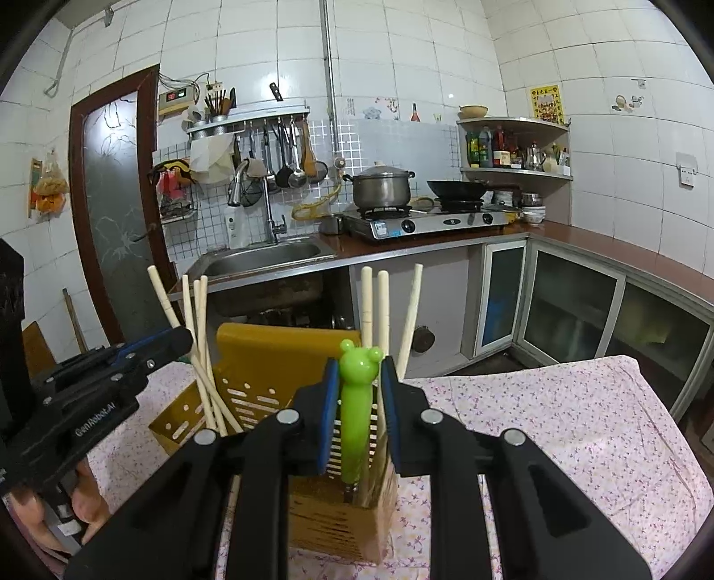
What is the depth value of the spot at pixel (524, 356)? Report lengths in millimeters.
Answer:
1260 mm
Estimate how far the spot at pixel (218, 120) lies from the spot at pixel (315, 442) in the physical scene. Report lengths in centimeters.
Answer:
134.5 cm
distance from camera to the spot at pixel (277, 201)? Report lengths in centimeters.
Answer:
121.7 cm
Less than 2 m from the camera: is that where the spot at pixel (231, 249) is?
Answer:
yes
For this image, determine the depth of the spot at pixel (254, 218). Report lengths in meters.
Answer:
1.232 m
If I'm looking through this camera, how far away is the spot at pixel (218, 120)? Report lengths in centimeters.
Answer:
94.1 cm
